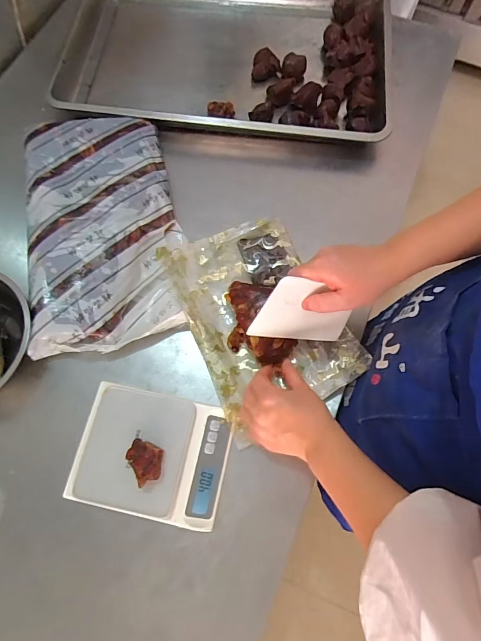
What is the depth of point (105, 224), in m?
0.530
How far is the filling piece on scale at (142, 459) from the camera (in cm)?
43.5
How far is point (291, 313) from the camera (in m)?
0.456
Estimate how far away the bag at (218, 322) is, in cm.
53.0
